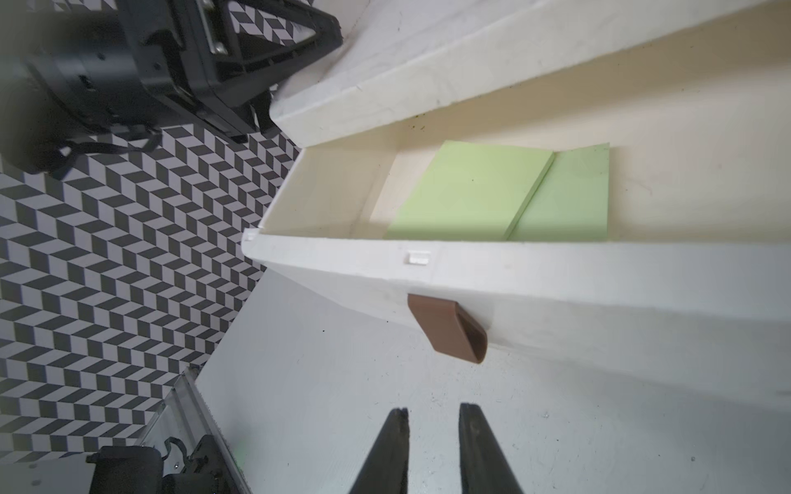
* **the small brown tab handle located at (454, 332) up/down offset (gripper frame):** up 1.9 cm
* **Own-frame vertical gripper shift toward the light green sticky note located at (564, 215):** up
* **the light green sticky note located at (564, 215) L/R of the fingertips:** right
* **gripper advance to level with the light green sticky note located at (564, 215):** 6.3 cm
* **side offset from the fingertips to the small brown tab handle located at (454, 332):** right 1.2 cm
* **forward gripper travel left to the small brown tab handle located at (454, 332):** 1.7 cm
